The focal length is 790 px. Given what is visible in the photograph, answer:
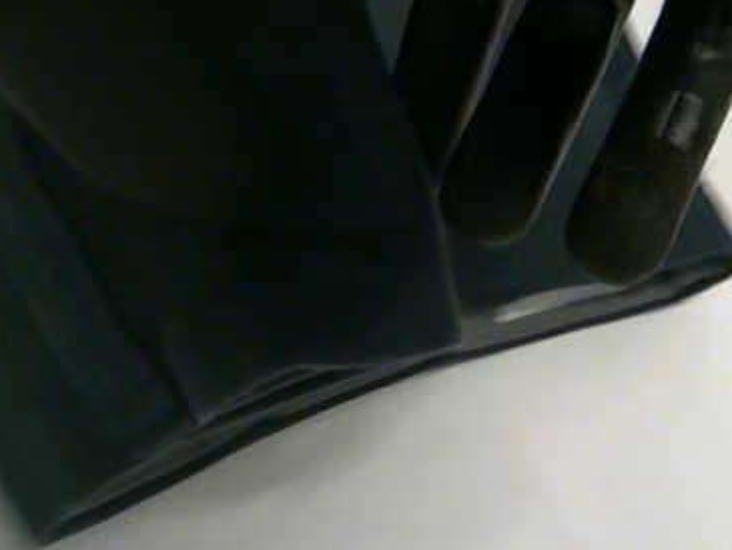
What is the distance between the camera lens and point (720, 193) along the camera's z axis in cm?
38.2

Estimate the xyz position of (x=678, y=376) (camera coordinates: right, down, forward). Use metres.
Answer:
(0.123, 0.040, 0.310)

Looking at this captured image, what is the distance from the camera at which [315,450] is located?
0.719 feet

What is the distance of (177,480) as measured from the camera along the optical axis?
0.645 ft

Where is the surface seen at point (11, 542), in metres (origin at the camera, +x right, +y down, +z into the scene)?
(-0.080, 0.060, 0.178)

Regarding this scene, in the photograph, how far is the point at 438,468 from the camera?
238mm

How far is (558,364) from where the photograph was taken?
27.9 cm

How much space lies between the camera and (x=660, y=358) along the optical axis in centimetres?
30.9

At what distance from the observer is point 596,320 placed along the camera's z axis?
0.29m

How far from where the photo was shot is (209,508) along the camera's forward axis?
0.20 m

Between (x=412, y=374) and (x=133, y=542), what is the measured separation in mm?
95

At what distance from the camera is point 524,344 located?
0.27m

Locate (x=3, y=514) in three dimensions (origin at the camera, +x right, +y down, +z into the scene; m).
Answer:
(-0.082, 0.054, 0.179)
